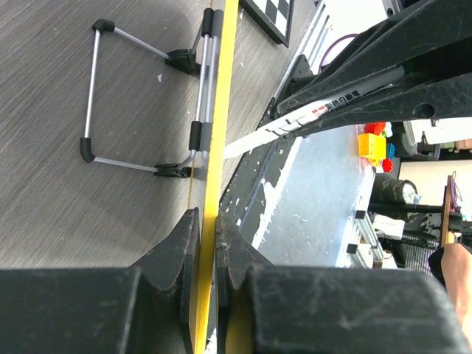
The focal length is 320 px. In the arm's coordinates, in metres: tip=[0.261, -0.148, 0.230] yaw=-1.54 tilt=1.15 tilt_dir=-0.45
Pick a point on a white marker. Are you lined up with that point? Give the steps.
White marker: pixel (307, 114)
Spot straight below the gripper: (40, 208)
Error right in the image ≈ 0.066 m
Error up in the image ≈ 0.058 m
Image right, in the arm's axes = (cos(yaw), sin(yaw)) = (cos(-1.54), sin(-1.54)) = (0.031, -1.000)
Image up, in the arm's axes = (-sin(yaw), cos(yaw)) = (1.000, 0.031)
Move = error right × image right + error up × image up = 0.066 × (0.031, -1.000) + 0.058 × (1.000, 0.031) = (0.060, -0.064) m
Target = tip + move = (0.261, -0.148) + (0.060, -0.064) = (0.321, -0.212) m
Distance to move = √(0.060² + (-0.064)²) = 0.088 m
Lined up (within 0.02 m)? 0.088 ≥ 0.02, so no
